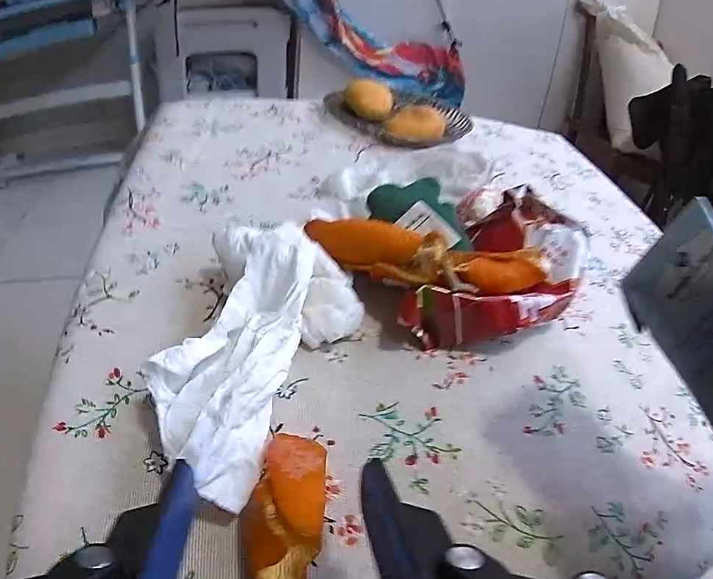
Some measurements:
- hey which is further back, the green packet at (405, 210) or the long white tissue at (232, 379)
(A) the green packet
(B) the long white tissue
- A
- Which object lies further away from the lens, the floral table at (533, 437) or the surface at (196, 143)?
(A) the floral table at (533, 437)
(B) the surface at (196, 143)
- B
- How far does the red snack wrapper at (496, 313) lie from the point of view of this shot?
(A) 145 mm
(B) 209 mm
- B
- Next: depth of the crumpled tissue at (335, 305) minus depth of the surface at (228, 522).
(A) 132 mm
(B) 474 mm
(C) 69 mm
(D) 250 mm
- C
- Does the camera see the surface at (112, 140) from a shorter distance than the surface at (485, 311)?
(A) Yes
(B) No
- B
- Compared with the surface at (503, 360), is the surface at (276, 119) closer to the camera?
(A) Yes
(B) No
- B
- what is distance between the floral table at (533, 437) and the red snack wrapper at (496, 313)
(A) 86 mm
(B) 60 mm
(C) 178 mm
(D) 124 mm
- B
